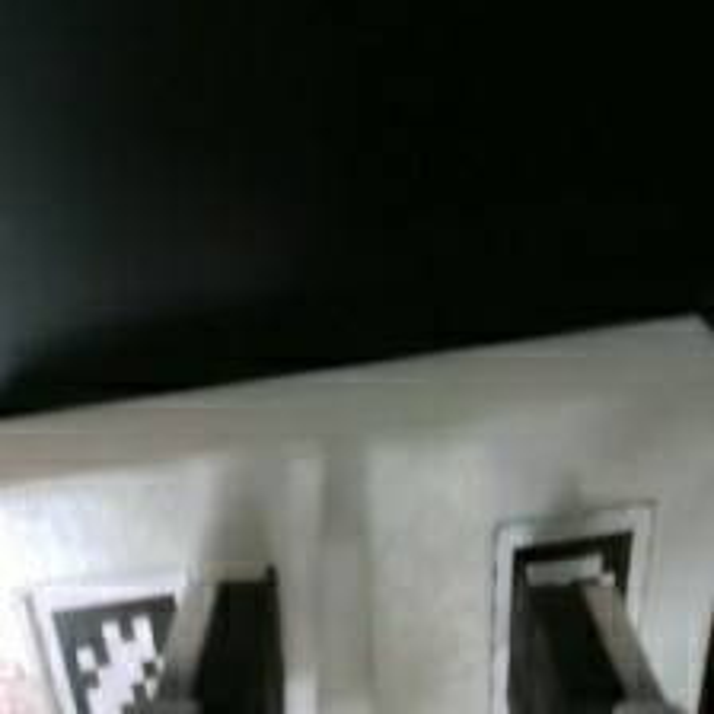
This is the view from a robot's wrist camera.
How far away does the tag at (113, 655) sit from the point where this was shot (centimetres)?
approx. 7.7 cm

Length of the straight line joining point (661, 409) and the tag at (113, 655) (centimetres)?
approx. 8.4 cm

From the camera, how far is point (661, 409) (centimetres)?
approx. 7.2 cm

Between point (326, 170) and point (521, 36), what's the distance (centimetres)?
approx. 3.1 cm

What's the camera's distance to point (508, 527) (centimetres)?
approx. 7.5 cm

Can you estimate how far point (317, 78) is from point (368, 307) (centimetres)?
approx. 2.3 cm

